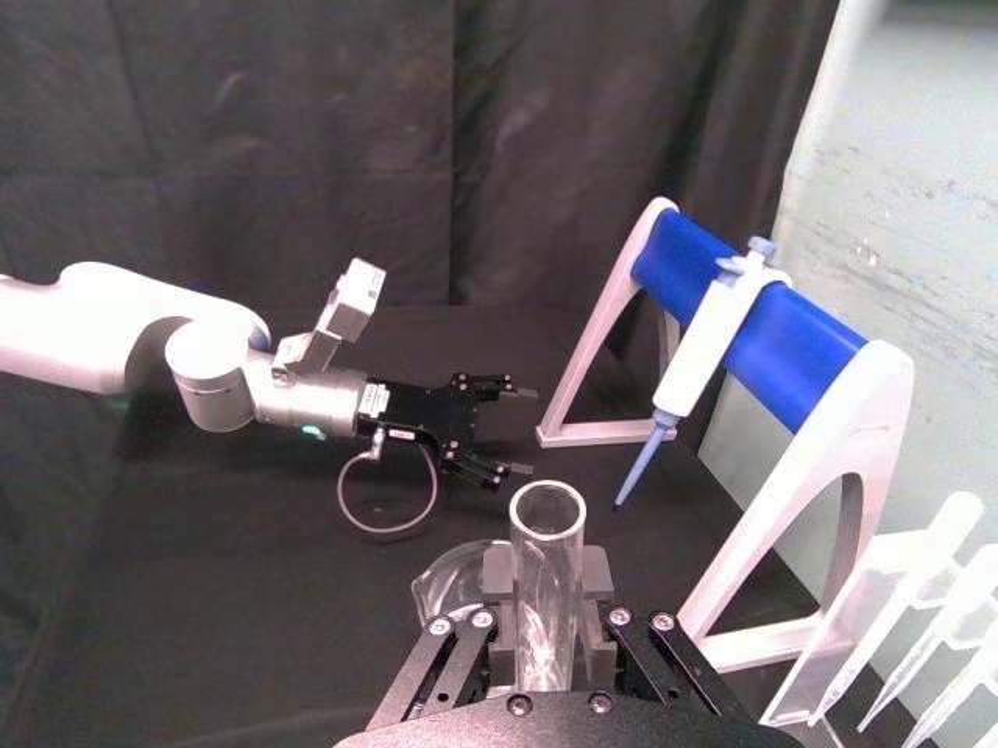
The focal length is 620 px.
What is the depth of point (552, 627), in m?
0.14
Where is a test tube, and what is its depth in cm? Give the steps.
Pixel: (546, 507)
Edge pixels: (513, 585), (580, 585)
Size in the image = 580 - 513 = 67 px
Real size ≈ 1.5 cm
Depth = focal length × real size / size in the image = 620 × 1.5 / 67 = 13.9 cm
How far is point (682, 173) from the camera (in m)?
0.90
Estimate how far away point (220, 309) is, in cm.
51.1
